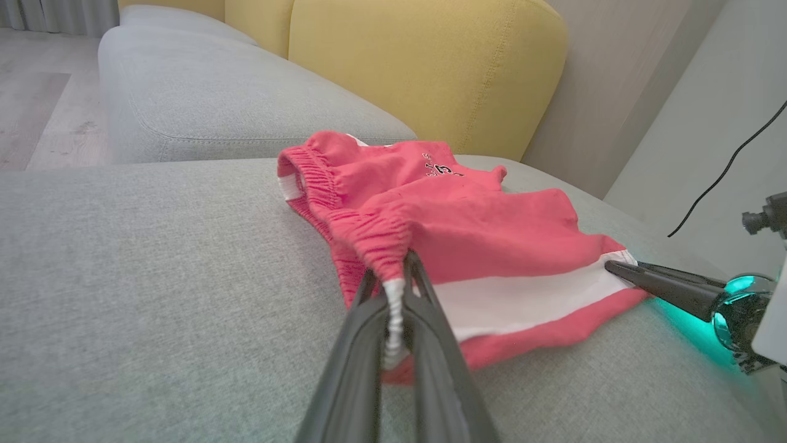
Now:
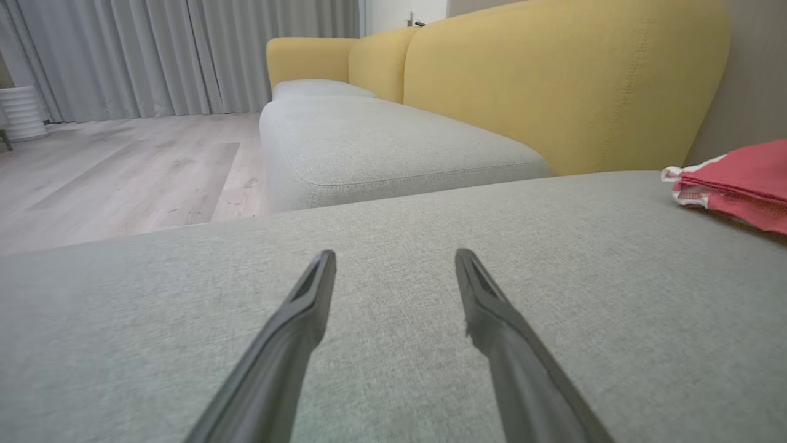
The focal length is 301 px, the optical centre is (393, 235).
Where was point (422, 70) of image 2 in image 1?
[310, 26]
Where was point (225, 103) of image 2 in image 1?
[49, 18]
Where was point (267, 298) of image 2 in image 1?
[83, 258]
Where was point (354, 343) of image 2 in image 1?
[186, 299]
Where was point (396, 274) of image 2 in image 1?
[244, 234]
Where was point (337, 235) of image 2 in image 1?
[182, 193]
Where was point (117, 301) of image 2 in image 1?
out of view
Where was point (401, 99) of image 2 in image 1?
[285, 53]
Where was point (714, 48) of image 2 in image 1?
[552, 61]
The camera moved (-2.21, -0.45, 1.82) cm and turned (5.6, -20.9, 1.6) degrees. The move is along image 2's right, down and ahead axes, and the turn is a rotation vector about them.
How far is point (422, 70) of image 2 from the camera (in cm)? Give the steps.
Match in image 1: (310, 26)
Lens distortion: small
Corrected for the turn = (310, 26) rotated by (-5.6, 20.9, -1.6) degrees = (419, 74)
Parallax in y = 74 − 70 = 4 px, too small to triangulate
Depth ≈ 127.7 cm
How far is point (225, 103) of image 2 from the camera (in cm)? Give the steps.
Match in image 1: (49, 18)
Lens distortion: too large to triangulate
Depth ≈ 298.6 cm
